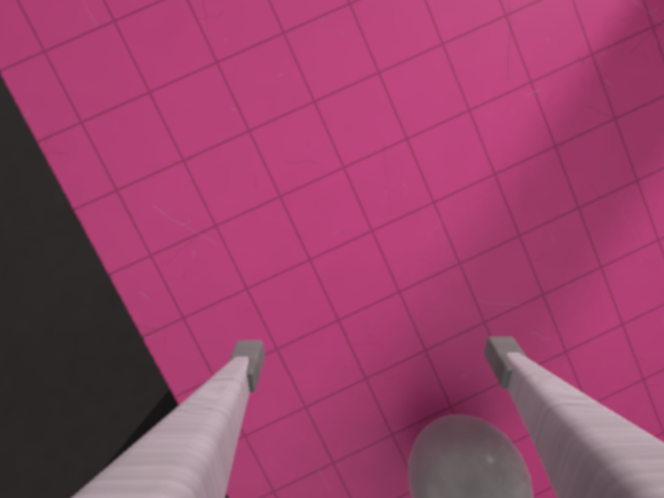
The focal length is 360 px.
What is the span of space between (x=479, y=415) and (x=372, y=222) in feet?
0.483

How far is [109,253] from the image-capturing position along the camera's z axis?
21.6 cm

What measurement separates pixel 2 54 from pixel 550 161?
0.329 m

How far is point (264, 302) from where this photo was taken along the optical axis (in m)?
0.223

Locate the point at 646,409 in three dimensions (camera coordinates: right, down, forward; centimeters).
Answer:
(21.7, 11.1, 24.2)

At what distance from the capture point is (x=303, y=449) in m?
0.234

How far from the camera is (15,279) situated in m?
0.811

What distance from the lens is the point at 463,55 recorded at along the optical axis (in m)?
0.212

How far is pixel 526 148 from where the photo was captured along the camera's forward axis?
22.0cm

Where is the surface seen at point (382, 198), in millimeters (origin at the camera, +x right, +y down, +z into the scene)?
(31, -31, 219)

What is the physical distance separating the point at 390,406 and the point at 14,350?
96.9cm

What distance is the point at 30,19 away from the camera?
201 mm

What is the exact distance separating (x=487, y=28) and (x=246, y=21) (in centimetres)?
14.5

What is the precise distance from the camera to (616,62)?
217mm
